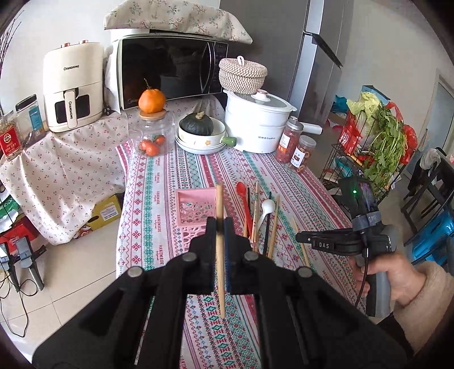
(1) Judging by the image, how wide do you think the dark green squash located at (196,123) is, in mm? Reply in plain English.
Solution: The estimated width of the dark green squash located at (196,123) is 101 millimetres.
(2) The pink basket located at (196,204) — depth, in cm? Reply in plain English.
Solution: Seen from the camera, the pink basket located at (196,204) lies at a depth of 30.5 centimetres.
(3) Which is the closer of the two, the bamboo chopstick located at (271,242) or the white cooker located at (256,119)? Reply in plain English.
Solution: Comparing the bamboo chopstick located at (271,242) and the white cooker located at (256,119), the smaller distance from the camera belongs to the bamboo chopstick.
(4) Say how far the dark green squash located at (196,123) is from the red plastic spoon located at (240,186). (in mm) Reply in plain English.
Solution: The distance from the dark green squash located at (196,123) to the red plastic spoon located at (240,186) is 221 millimetres.
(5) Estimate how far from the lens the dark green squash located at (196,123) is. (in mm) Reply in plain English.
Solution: In this image, the depth of the dark green squash located at (196,123) is roughly 489 millimetres.
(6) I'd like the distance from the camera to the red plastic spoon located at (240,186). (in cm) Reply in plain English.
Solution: From where the picture was taken, the red plastic spoon located at (240,186) is about 44.7 centimetres away.
